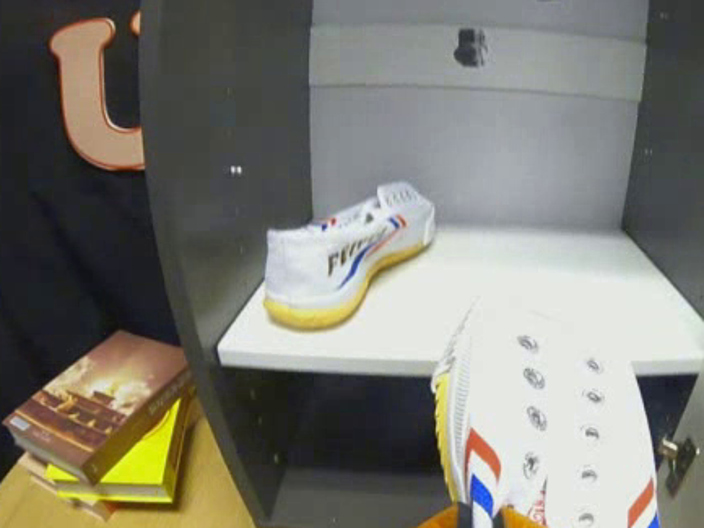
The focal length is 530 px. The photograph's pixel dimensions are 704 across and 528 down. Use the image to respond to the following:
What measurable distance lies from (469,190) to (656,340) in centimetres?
29.6

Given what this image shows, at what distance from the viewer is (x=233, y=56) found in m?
0.332

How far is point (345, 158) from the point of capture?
552 mm

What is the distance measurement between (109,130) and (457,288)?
1.974 feet

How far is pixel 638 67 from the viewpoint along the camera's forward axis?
45.1 cm

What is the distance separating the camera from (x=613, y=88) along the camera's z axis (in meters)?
0.467

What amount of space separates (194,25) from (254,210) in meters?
0.167

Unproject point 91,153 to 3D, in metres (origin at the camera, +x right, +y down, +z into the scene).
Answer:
(-0.409, -0.192, 0.737)

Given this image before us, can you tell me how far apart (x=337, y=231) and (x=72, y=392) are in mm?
417

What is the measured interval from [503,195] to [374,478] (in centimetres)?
34.8

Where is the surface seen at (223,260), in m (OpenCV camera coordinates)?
(-0.085, -0.003, 0.345)

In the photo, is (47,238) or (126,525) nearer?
(126,525)

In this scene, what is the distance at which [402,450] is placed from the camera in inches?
17.55

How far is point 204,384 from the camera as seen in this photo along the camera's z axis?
12.76 inches

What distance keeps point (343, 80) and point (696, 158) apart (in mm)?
344

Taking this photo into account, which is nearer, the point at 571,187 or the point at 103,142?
the point at 571,187

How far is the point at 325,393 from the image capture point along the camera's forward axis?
20.96 inches

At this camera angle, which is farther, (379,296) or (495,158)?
(495,158)

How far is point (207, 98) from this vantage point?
306 mm

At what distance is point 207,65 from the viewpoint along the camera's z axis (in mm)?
299

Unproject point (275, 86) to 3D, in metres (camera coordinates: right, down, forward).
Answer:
(-0.070, -0.166, 0.419)

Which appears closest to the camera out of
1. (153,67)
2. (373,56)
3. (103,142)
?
(153,67)

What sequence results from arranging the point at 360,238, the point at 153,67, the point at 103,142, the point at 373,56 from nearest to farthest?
1. the point at 153,67
2. the point at 360,238
3. the point at 373,56
4. the point at 103,142
